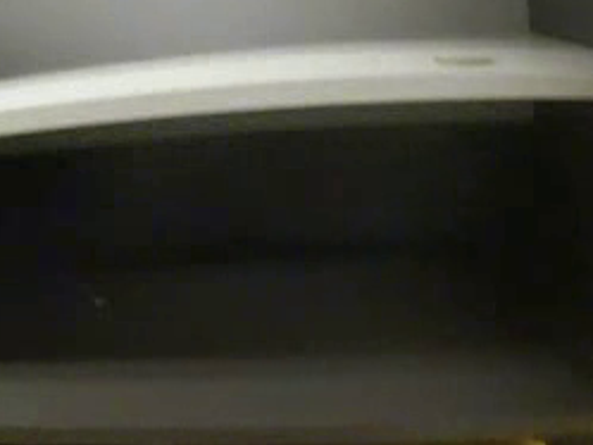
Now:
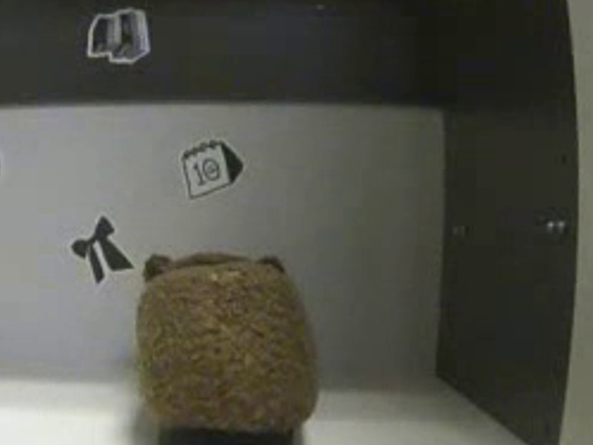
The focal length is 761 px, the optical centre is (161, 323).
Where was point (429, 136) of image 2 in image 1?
out of view
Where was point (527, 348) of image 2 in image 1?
out of view
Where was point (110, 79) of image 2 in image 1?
out of view
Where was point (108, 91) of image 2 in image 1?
out of view
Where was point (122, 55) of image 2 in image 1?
out of view
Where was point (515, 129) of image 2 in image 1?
out of view
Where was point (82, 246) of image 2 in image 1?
out of view
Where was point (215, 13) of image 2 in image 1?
out of view
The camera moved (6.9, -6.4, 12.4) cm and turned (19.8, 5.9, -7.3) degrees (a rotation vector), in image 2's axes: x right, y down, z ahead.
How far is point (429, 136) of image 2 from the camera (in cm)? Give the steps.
Same point in image 1: out of view, so can't triangulate
Depth: about 48.4 cm
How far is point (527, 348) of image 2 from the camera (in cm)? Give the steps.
Same point in image 1: out of view, so can't triangulate
Depth: about 33.2 cm
